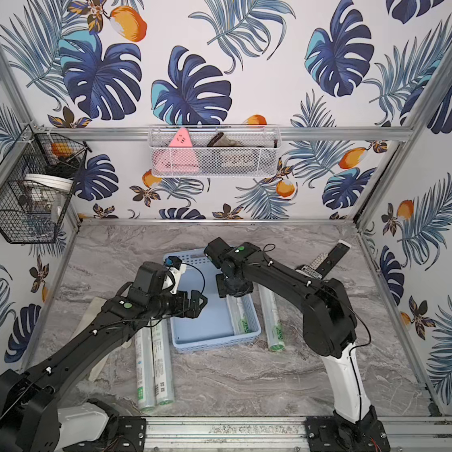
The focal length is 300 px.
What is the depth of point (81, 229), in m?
1.23
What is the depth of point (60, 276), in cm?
112.3
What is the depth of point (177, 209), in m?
1.25
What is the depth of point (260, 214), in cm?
127.5
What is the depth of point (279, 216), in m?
1.29
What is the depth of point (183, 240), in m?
1.18
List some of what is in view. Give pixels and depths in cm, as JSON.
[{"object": "white container in wire basket", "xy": [54, 195], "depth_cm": 81.8}]
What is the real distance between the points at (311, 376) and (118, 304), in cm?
59.1
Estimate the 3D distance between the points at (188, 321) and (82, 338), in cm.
46.0
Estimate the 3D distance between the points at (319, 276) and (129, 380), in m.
0.71
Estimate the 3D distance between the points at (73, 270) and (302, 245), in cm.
86.8
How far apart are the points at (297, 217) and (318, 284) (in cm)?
75.7
